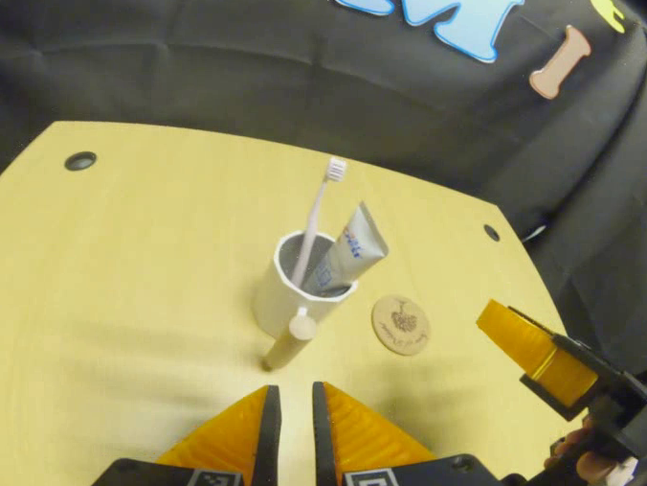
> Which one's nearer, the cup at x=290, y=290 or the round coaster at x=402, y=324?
the cup
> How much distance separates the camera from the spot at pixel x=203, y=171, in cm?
Roughly 44.0 centimetres.
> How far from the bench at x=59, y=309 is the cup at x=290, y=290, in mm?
Just about 234 millimetres.
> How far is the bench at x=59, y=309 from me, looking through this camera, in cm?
Roughly 20.7 centimetres.
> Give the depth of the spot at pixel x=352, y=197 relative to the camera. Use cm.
Somewhere near 52.5 centimetres.
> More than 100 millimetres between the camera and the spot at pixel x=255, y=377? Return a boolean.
True
